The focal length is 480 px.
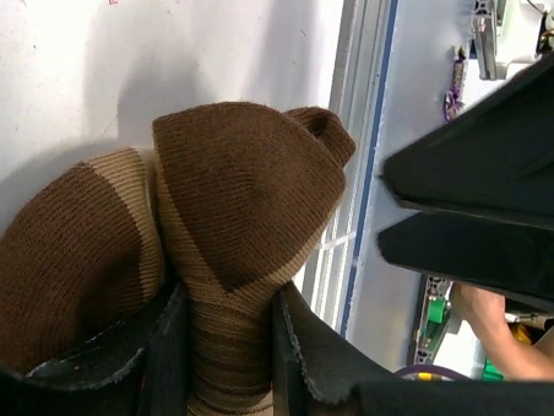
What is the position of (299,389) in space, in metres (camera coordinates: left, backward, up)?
(-0.003, -0.067, -0.026)

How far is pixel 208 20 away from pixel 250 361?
0.10 meters

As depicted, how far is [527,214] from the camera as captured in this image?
0.13m

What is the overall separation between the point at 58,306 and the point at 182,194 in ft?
0.12

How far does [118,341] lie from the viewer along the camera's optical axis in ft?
0.29

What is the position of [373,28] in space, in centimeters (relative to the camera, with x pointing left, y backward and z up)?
(-5.9, -30.1, 11.0)

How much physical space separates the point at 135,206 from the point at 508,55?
105.3cm

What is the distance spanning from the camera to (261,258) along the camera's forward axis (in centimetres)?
11.6

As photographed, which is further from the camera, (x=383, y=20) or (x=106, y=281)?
(x=383, y=20)

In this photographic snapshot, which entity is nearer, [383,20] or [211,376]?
[211,376]

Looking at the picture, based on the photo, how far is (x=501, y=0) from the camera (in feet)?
2.83

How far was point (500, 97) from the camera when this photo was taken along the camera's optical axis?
0.14 meters

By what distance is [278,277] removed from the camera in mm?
121

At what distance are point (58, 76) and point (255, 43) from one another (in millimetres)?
91

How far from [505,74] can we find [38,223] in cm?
109.3

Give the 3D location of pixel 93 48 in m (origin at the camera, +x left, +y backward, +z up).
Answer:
(0.043, -0.112, 0.038)

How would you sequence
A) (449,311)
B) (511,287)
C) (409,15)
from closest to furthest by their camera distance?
(511,287) < (409,15) < (449,311)

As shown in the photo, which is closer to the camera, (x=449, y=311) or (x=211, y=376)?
(x=211, y=376)

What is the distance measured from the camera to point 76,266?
0.10 meters

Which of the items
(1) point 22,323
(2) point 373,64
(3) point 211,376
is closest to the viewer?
(1) point 22,323

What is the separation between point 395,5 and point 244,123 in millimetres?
257

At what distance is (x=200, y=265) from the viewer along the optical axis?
0.382 feet

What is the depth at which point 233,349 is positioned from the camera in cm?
12.1
